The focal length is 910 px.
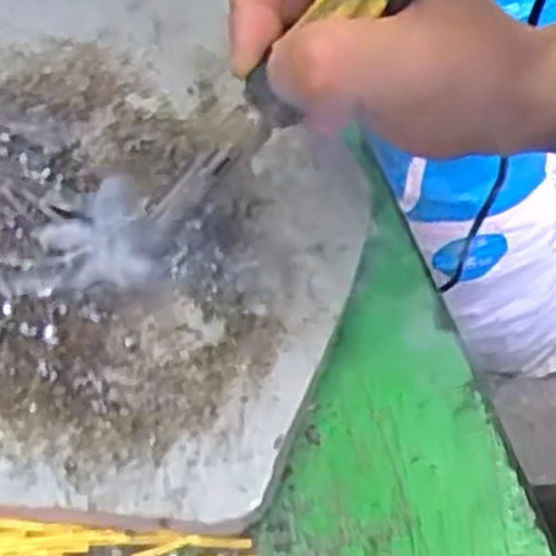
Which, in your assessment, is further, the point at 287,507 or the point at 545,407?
the point at 545,407

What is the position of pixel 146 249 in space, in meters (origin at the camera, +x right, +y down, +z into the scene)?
(-0.038, -0.009, 0.275)

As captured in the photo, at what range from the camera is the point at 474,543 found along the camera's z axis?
0.24 m

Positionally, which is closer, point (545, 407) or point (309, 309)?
point (309, 309)

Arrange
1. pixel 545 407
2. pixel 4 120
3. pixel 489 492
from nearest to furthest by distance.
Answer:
pixel 489 492 → pixel 4 120 → pixel 545 407

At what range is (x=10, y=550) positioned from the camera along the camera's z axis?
24.1 cm

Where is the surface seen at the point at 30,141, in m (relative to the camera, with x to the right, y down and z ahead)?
(-0.084, -0.047, 0.325)

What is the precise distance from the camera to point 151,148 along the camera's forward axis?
32.4 cm

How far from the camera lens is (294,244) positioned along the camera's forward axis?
293 mm

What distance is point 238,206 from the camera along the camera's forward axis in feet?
1.00

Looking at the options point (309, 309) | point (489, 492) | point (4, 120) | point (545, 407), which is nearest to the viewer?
point (489, 492)

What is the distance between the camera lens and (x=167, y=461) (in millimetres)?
244

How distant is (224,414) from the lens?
0.25 meters

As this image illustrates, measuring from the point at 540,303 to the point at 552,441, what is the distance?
0.16 meters

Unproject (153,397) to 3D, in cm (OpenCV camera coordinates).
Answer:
(-3.4, 3.3, 25.8)

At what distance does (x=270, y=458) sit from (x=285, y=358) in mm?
33

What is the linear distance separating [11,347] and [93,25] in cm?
15.7

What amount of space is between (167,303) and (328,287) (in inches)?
1.92

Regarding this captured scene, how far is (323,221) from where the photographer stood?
0.974 feet

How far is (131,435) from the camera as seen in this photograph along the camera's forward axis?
0.25 m

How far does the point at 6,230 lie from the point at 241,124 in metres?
0.09

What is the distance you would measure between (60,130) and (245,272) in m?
0.09
